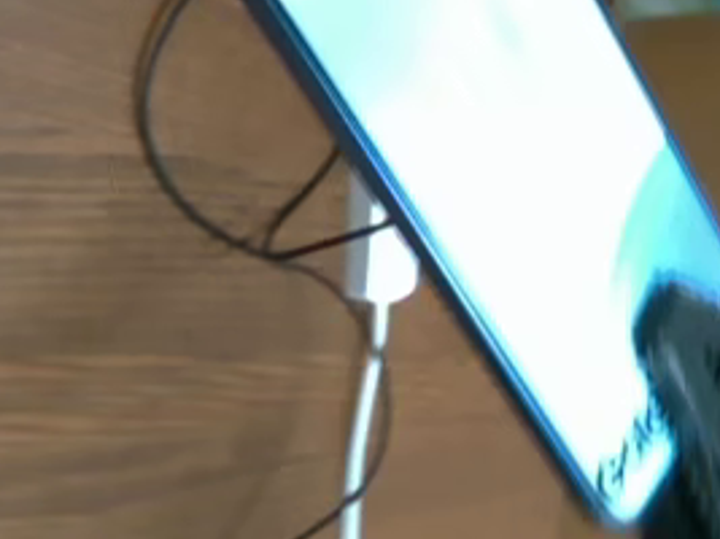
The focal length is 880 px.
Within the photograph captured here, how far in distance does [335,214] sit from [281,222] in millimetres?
56

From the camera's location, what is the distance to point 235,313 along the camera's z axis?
559 millimetres

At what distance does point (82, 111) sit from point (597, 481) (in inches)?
14.05

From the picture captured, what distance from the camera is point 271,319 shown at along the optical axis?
0.585m

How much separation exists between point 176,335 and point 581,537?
2.082ft

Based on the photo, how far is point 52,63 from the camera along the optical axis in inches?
17.36

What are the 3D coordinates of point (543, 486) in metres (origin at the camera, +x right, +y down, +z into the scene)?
(0.195, 0.234, 0.946)

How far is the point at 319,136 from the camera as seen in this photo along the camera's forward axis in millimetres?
609

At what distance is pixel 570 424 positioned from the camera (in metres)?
0.183

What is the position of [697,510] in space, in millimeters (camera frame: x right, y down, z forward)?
(79, 57, 209)

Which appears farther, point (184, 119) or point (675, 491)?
point (184, 119)

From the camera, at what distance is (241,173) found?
1.811 feet

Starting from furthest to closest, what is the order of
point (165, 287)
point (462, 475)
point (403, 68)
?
point (462, 475) > point (165, 287) > point (403, 68)

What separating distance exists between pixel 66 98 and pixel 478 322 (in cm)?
34.1

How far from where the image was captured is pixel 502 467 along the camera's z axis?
86.8cm

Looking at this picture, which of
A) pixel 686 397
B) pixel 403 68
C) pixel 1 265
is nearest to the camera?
pixel 403 68

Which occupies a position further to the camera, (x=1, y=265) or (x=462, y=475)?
(x=462, y=475)

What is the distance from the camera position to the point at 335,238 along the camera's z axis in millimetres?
630

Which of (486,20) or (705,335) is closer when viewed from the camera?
(486,20)

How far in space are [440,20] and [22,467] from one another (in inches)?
14.25

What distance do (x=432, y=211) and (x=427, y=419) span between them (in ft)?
1.971

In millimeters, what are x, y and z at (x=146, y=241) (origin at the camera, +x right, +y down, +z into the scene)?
(-122, -16, 496)

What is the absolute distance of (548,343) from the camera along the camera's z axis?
181 millimetres
